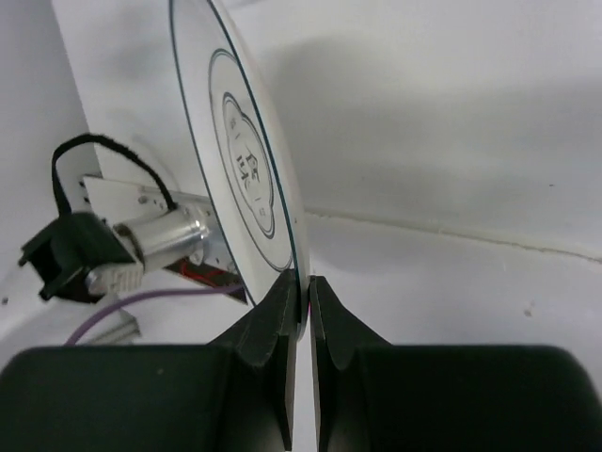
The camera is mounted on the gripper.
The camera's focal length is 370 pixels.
Prompt: How far away from the viewer does the spot at (221, 290) sit in centimetres? Round it. Reply in plain English.
Response: From the lens, the spot at (221, 290) is about 47 cm away.

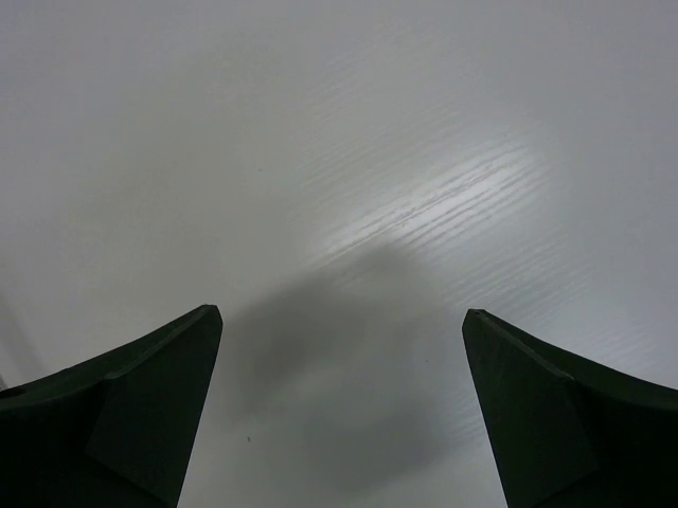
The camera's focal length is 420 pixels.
Prompt: How far away from the viewer does the spot at (626, 351) sit in centimetres? Round it. Reply in plain English.
Response: From the lens, the spot at (626, 351) is about 21 cm away.

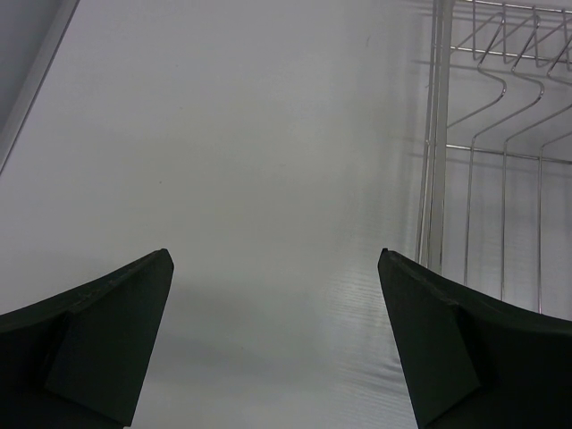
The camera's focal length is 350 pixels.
Prompt: How far away from the viewer does the spot at (482, 51) sit in centimetres? Round it. Reply in plain English.
Response: From the lens, the spot at (482, 51) is about 37 cm away.

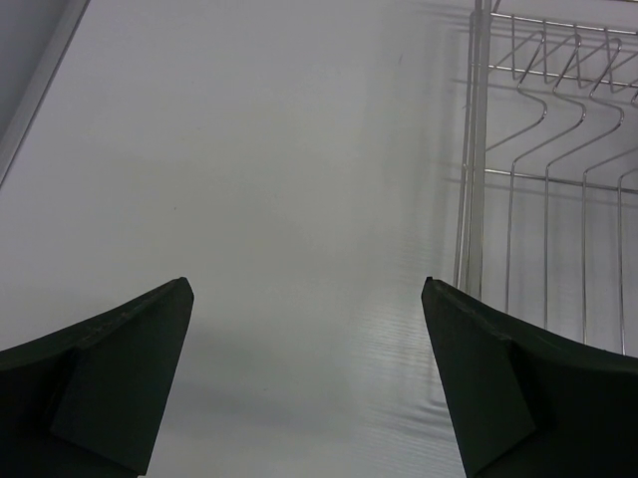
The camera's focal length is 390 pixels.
Prompt: How far away from the viewer does the spot at (87, 269) sit in centimetres? Round it. Reply in plain English.
Response: From the lens, the spot at (87, 269) is about 33 cm away.

